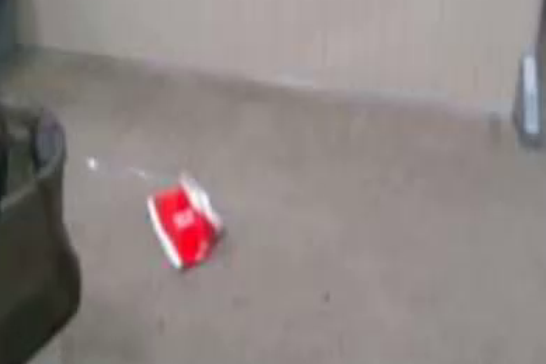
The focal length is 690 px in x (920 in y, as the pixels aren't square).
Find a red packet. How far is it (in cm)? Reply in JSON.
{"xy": [184, 219], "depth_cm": 108.0}
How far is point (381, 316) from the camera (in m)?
0.96
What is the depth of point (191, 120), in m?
1.43
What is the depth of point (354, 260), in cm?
105.8
